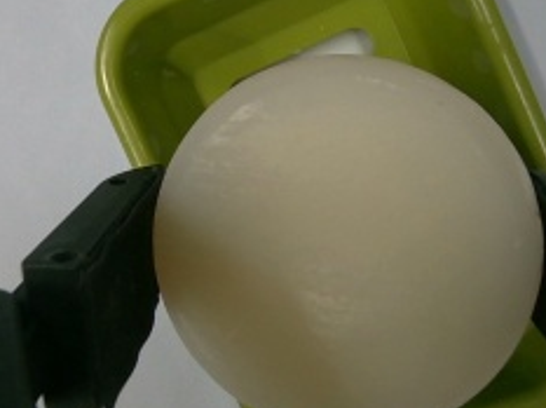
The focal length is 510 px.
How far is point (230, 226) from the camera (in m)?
0.078
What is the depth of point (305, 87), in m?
0.078
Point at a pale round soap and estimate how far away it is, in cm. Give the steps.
Position in the image: (347, 235)
Edge pixels: (155, 246), (540, 246)
Size in pixels = 540 - 155 = 385 px
Physical size ≈ 6.1 cm
Distance from the camera = focal length * physical size / size in pixels = 510 * 6.1 / 385 = 8.1 cm
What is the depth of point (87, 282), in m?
0.064
